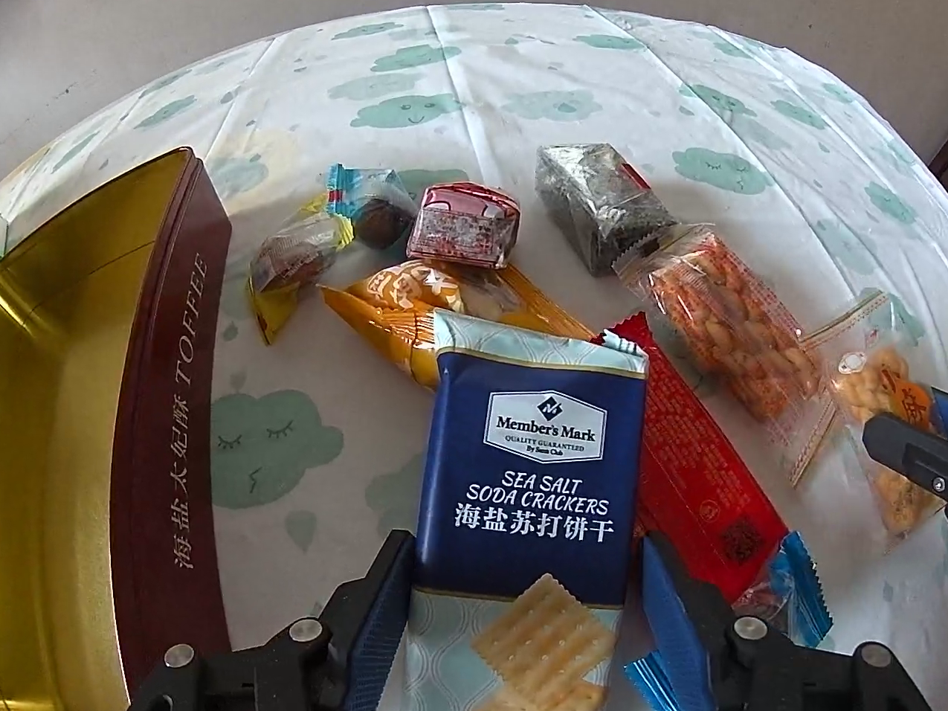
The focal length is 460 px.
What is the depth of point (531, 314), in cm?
14.7
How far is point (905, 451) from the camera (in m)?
0.12
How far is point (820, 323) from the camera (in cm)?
18.5
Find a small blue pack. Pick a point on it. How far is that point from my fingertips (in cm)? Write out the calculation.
Where the fingertips would meet: at (527, 542), depth ≈ 13.1 cm
Small blue pack: at (525, 529), depth ≈ 10.8 cm
Ahead = object depth - fingertip depth = 10.8 - 13.1 = -2.3 cm
Right of the fingertips ≈ -0.1 cm
Down from the fingertips ≈ -0.9 cm
Distance = √(ahead² + right² + down²) = √((-2.3)² + (-0.1)² + (-0.9)²) = 2.5 cm
